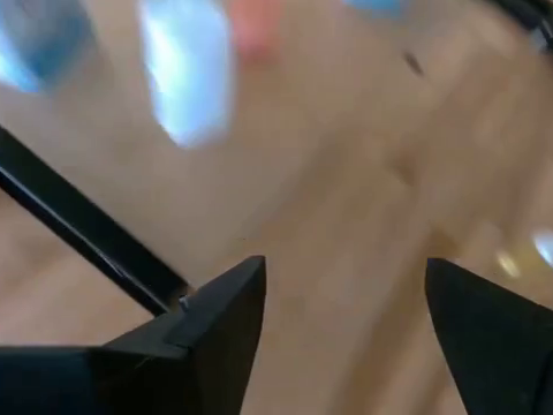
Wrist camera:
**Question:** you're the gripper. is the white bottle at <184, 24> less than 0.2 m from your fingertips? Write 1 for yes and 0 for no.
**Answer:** 1

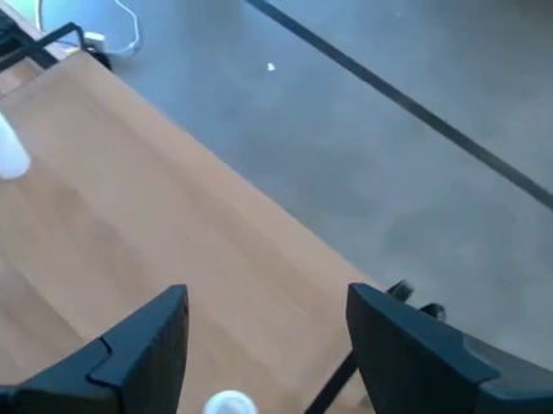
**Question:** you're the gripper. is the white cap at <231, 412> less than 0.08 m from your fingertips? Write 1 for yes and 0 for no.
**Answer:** 0

